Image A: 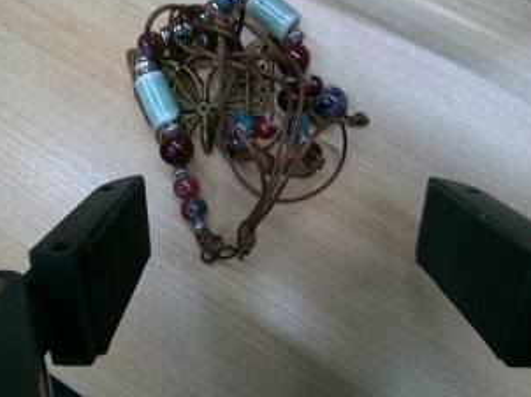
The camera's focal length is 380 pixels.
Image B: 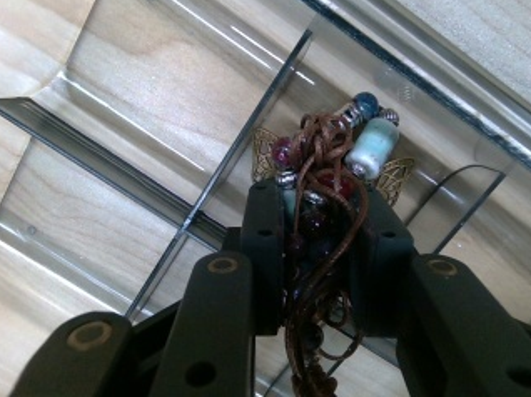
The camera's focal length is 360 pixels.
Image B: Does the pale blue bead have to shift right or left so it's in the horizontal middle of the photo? left
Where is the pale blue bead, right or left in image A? left
